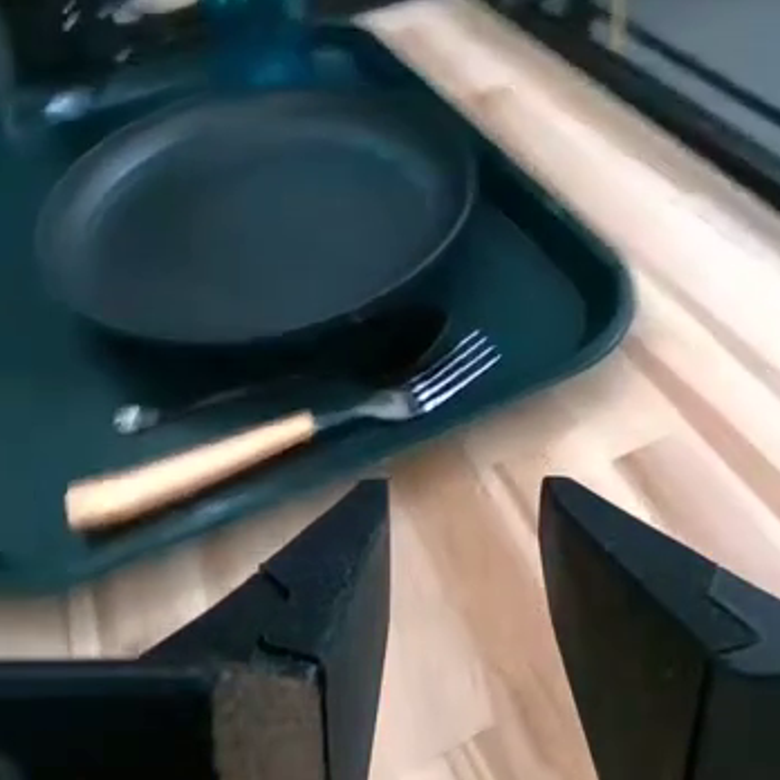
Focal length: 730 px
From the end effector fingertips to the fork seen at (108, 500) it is 24.7 centimetres.
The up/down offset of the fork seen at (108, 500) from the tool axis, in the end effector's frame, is 10.0 centimetres down.
